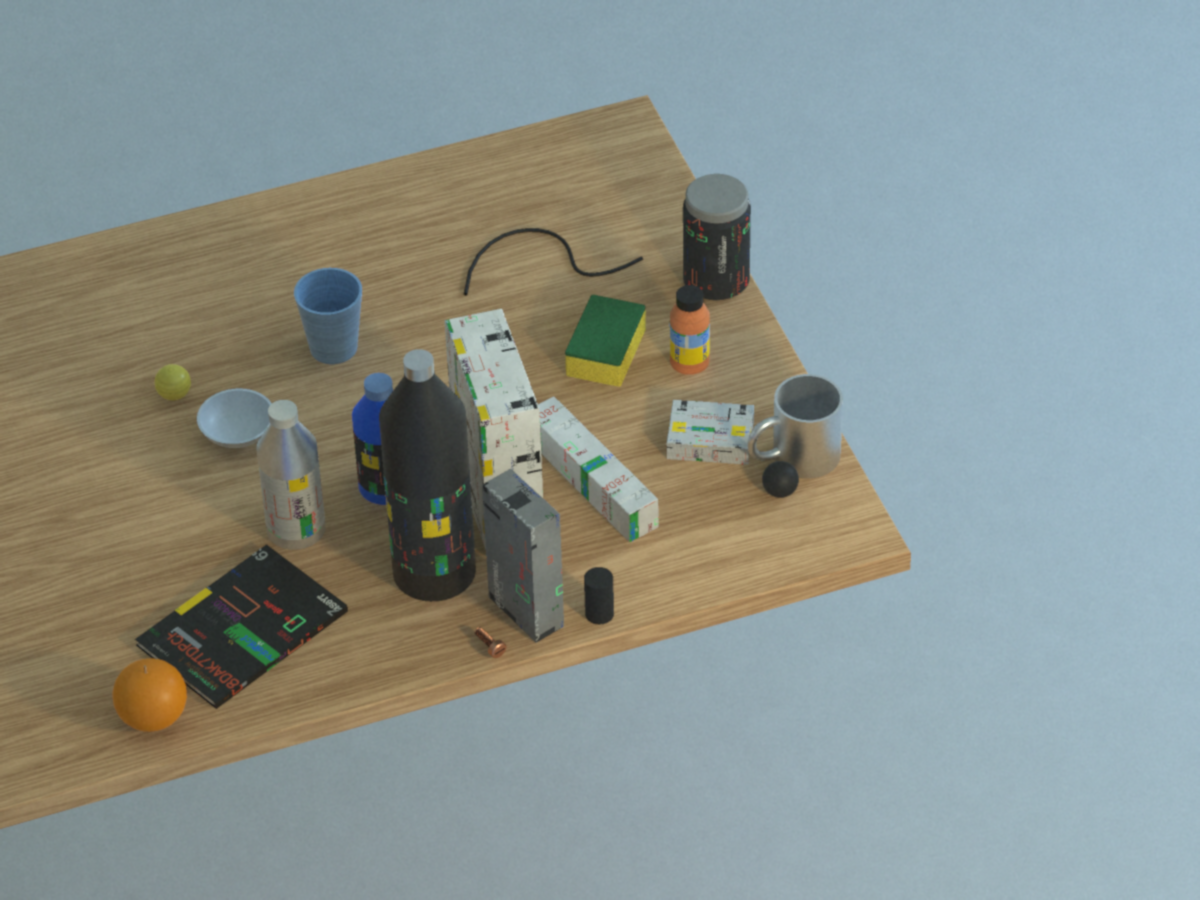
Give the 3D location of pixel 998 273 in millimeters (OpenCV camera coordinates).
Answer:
(570, -252, 5219)

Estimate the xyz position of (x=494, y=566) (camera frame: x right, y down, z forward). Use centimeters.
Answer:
(-10.9, 12.0, 377.3)

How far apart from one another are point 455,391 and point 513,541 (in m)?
0.221

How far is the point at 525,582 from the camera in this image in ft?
12.229

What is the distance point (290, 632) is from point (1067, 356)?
1.668m

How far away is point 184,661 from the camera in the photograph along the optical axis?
375.7 cm

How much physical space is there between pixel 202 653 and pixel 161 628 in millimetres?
57

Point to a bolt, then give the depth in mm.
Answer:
[491,643], 3762 mm

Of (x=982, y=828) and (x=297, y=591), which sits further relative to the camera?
(x=982, y=828)

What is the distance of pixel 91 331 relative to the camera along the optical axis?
13.508 ft

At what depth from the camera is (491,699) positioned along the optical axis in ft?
15.356

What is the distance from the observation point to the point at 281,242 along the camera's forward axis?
4.215m

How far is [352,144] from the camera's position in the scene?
544.1cm

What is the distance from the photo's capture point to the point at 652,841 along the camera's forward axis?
451.5 cm

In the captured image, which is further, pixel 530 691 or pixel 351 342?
pixel 530 691

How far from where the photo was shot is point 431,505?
371.7cm

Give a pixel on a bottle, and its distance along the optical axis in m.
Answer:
(689, 331), 4.003 m

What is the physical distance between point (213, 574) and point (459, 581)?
26.4 centimetres

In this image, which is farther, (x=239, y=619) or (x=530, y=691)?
(x=530, y=691)
